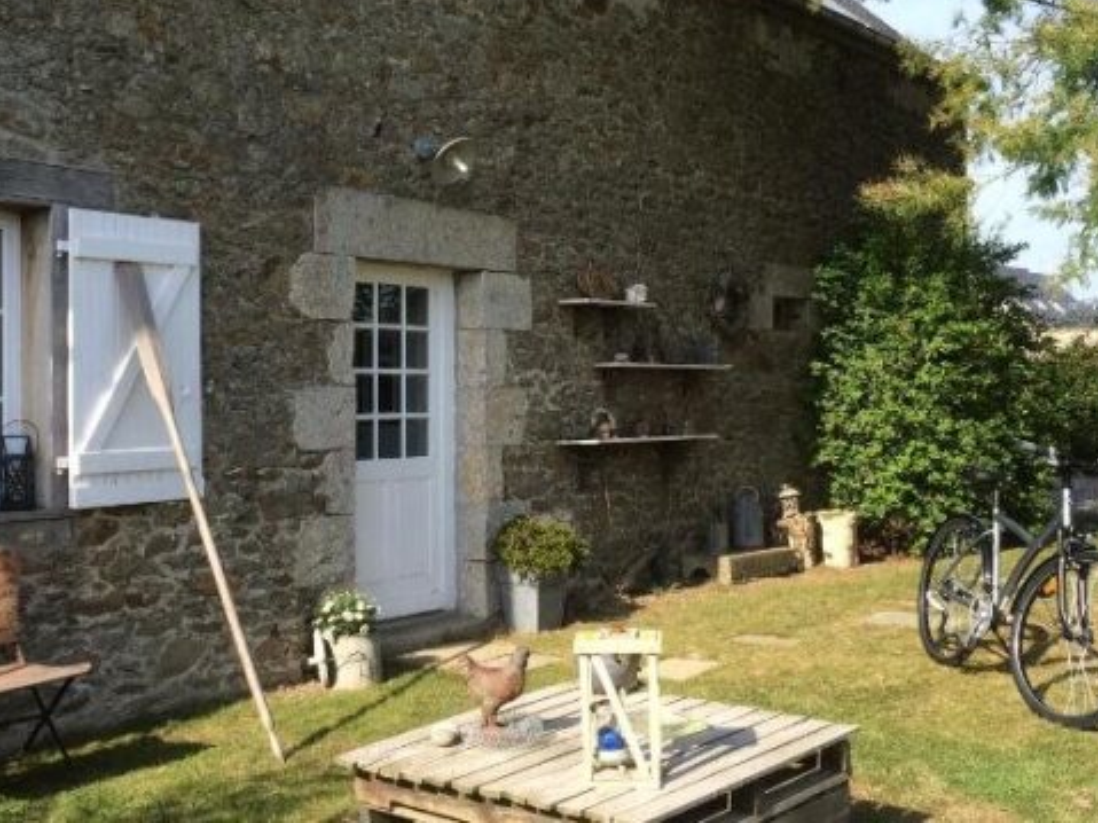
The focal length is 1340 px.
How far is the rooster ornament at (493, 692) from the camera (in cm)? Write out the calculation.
Edge pixels: (526, 647), (482, 728)
True size ≈ 28.3 cm
Size in the image = √((526 - 482)² + (728 - 647)²) = 92 px
Distance from the camera = focal length × true size / size in the image = 1340 × 28.3 / 92 = 412.2 cm
